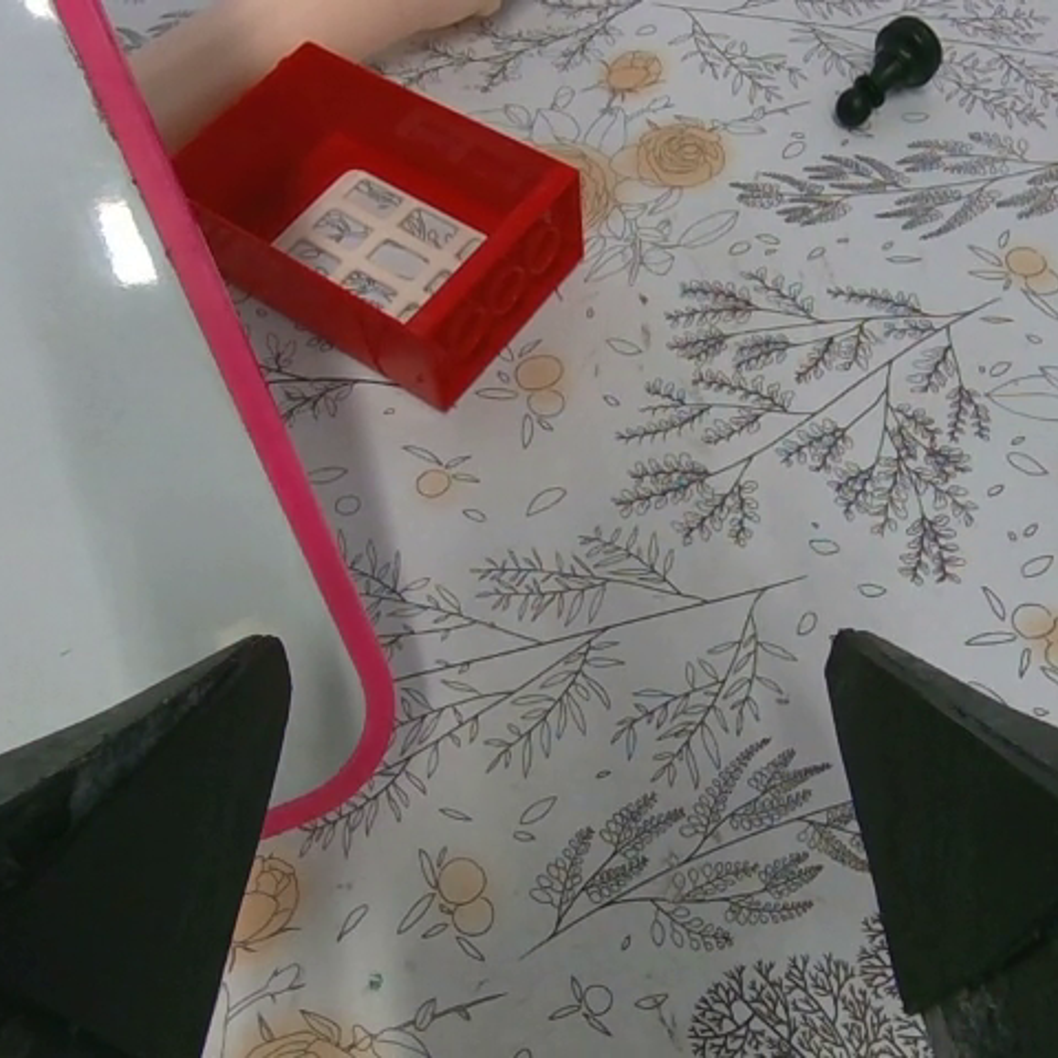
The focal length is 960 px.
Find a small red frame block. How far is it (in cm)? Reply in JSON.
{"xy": [327, 120], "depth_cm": 28.3}
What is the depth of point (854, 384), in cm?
24.9
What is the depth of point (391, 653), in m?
0.225
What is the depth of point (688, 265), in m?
0.269
